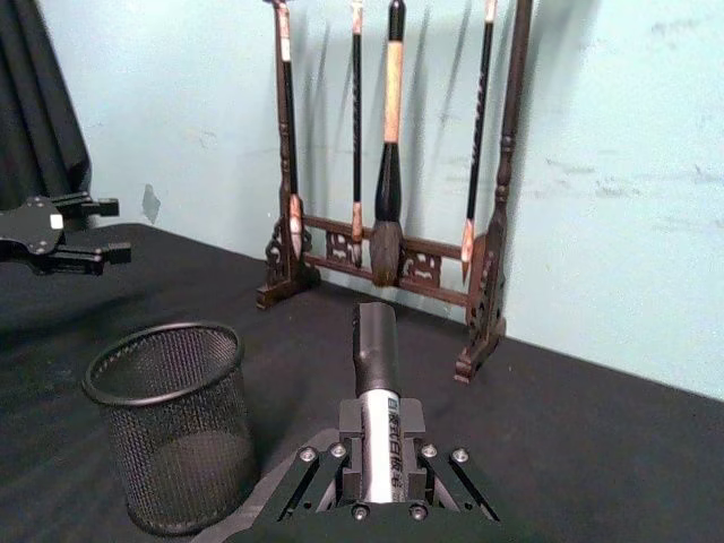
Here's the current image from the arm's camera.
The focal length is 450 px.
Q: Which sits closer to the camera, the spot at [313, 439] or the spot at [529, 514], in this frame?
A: spot at [529, 514]
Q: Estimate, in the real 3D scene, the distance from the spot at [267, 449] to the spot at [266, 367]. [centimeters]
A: 10.7
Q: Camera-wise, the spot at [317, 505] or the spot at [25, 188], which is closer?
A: spot at [317, 505]
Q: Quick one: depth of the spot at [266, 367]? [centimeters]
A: 41.7
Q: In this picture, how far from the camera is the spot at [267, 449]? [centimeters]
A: 32.0
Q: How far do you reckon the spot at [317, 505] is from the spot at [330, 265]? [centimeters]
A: 39.4
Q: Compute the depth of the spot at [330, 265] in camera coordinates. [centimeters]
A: 50.7
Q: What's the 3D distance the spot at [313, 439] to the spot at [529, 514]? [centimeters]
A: 15.0
